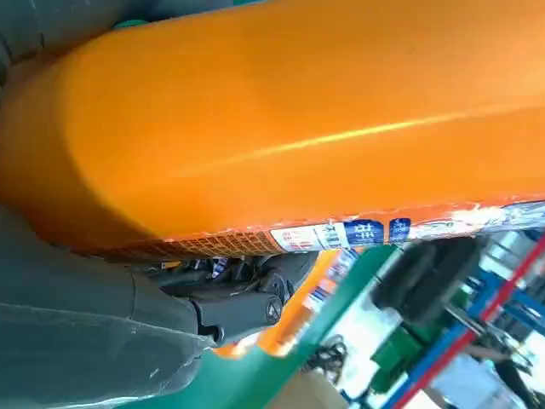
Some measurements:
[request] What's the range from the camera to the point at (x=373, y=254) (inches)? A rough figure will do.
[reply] 30 in.
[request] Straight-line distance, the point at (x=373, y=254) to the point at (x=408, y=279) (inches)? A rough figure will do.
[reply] 6 in.
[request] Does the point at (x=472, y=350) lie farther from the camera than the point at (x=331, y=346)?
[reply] Yep.
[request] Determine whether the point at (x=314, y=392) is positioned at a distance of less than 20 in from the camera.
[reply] Nope.
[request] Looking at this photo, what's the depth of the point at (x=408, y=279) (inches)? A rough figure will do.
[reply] 33 in.
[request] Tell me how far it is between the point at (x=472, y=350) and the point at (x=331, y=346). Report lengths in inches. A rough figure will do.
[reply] 69 in.
